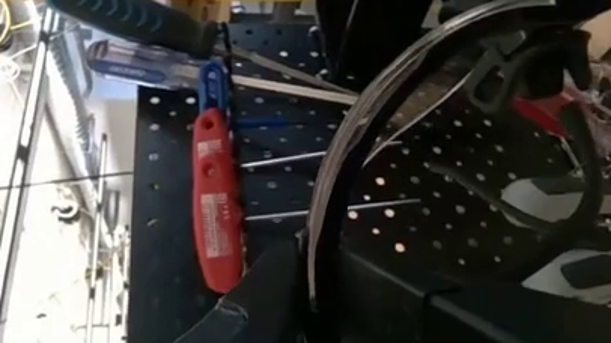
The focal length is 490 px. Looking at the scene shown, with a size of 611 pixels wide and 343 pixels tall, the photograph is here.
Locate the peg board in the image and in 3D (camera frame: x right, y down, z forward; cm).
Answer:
[426, 239], at (7.3, 4.2, 30.0)

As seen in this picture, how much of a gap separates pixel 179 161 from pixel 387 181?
0.456 feet

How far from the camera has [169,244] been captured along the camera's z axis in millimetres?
287

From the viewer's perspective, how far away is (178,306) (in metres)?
0.264

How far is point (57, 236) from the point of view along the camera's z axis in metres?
3.518

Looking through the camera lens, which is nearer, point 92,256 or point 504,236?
point 504,236

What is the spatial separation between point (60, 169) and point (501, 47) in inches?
160.77

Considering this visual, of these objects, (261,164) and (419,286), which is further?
(261,164)

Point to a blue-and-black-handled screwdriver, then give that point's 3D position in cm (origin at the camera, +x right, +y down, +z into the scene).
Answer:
(133, 12), at (-12.0, -11.0, 33.2)

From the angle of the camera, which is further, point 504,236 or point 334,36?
point 334,36

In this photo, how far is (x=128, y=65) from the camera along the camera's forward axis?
1.112 feet

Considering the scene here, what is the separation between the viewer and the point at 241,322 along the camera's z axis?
6.6cm

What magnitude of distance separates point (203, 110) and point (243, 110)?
0.028 metres

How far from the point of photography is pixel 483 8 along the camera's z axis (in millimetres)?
114

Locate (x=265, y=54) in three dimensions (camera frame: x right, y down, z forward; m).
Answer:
(-0.032, -0.091, 0.383)

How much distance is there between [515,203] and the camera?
0.272 m

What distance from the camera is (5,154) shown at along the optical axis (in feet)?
11.051

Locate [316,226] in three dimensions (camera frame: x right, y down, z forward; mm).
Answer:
(2, 11, 102)

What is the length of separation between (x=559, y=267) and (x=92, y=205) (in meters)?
3.889
